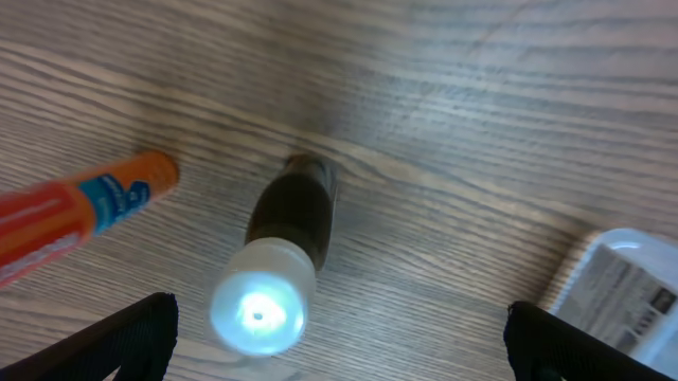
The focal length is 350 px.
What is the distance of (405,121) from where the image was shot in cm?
18.8

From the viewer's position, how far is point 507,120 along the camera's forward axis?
0.186 metres

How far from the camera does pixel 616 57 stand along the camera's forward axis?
176mm

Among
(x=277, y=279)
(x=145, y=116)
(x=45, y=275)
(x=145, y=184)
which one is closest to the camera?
(x=277, y=279)

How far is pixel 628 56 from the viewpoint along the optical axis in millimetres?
175

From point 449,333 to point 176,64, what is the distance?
231 mm

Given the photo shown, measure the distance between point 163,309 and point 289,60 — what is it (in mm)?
139

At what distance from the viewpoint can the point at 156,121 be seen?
19.4 cm

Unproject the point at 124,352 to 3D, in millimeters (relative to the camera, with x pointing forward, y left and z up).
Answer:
(74, 47, -35)

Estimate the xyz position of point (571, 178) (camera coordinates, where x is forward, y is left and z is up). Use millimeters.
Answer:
(193, -131, 8)

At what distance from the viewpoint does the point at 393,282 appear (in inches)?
8.47

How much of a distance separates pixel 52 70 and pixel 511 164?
0.261 meters

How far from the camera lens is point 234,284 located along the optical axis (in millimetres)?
96

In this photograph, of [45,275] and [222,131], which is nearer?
[222,131]

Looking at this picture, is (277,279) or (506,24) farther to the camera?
(506,24)

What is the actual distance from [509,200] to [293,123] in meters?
0.131

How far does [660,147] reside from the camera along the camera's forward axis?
187mm

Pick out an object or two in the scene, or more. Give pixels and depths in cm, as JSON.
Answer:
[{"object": "orange tube", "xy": [78, 206], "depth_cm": 12.9}, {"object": "dark bottle", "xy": [286, 254], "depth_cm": 10.2}]
